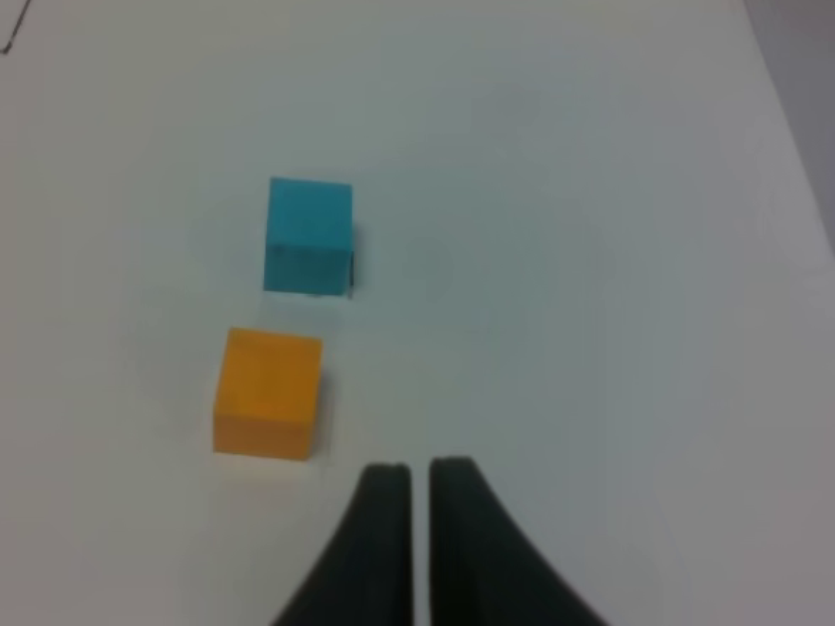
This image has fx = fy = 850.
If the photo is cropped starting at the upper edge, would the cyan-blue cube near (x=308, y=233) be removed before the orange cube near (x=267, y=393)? Yes
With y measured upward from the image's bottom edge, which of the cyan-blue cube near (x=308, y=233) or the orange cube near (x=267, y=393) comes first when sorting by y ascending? The orange cube
